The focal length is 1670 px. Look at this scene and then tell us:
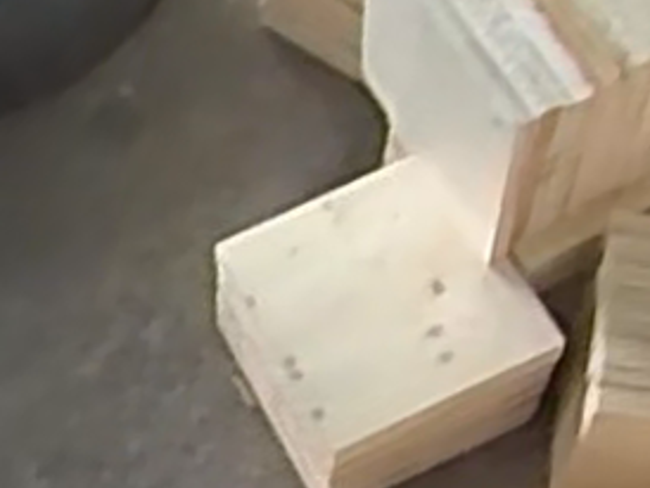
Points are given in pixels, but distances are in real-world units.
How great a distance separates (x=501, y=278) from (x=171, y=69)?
0.22 m

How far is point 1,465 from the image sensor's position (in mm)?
665

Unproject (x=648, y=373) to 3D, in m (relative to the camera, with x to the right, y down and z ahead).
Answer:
(0.114, 0.046, 0.605)

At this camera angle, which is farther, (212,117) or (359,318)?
(212,117)

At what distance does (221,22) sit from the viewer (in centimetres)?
79.0

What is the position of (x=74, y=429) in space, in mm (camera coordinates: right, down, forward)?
(-102, 76, 674)

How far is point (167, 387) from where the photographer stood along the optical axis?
0.69 metres

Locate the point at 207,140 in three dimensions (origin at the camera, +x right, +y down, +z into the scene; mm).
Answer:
(-52, -46, 745)

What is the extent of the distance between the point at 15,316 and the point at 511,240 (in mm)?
210

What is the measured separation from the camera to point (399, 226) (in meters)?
0.64

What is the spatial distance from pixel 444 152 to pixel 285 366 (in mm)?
106

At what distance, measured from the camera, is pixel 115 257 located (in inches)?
28.07

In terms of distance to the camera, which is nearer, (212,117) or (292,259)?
(292,259)

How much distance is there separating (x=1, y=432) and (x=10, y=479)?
0.02 m

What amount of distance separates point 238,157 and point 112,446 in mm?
146

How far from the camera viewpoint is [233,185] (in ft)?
2.40

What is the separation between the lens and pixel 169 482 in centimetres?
66.8

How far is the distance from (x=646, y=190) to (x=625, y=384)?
9.7 cm

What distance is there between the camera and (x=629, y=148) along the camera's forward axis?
625 mm

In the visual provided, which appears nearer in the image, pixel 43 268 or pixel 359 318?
pixel 359 318

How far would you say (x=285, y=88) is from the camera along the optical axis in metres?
0.76
